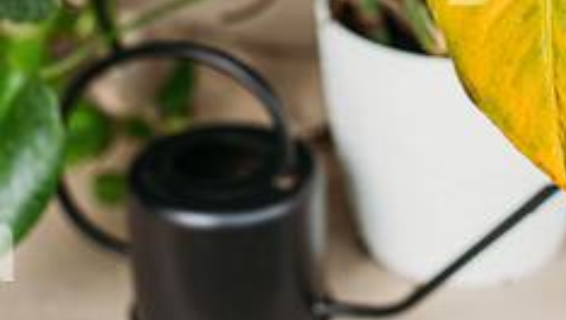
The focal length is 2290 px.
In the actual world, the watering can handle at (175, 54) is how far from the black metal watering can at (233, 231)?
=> roughly 0.11 m
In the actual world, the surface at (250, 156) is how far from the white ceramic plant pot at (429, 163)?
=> roughly 0.11 m
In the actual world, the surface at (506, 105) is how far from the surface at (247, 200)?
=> roughly 0.24 m
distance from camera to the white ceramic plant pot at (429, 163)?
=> roughly 1.34 m
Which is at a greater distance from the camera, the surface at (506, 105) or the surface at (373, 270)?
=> the surface at (373, 270)
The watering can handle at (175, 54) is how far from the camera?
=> roughly 1.33 m
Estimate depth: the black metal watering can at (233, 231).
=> roughly 1.28 m
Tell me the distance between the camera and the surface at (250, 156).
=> roughly 1.35 m
